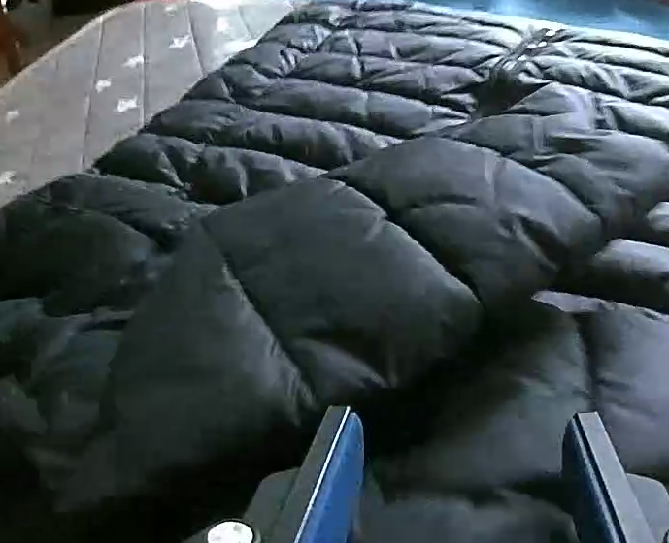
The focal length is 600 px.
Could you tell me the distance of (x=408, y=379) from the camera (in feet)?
0.546

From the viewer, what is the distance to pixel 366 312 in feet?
0.575

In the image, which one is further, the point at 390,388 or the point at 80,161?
the point at 80,161

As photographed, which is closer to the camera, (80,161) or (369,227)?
(369,227)

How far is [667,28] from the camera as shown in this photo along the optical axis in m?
1.211

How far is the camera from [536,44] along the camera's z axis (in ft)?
1.310

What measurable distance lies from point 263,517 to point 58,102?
0.532 meters

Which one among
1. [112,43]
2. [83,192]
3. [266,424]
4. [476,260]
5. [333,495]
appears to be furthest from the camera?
[112,43]

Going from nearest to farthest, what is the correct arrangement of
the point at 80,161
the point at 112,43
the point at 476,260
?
the point at 476,260 → the point at 80,161 → the point at 112,43

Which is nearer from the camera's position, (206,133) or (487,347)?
(487,347)

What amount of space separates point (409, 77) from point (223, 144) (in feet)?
0.418

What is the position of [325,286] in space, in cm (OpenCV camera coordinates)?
(-0.3, 0.5, 18.4)

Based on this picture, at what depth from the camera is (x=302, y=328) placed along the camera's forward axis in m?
0.174

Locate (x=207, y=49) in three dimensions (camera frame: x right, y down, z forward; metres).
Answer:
(-0.124, -0.200, 0.518)

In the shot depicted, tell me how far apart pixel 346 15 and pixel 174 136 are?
0.656 feet

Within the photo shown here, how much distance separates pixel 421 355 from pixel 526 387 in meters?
0.033

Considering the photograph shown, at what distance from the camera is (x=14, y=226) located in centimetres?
29.1

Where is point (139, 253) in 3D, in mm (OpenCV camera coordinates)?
(-91, -8, 268)

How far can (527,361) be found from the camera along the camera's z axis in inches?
7.00

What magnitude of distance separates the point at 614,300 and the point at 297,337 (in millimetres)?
127

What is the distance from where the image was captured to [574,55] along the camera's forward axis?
379 mm

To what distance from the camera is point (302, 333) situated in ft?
0.567

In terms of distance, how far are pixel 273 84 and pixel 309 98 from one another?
36mm
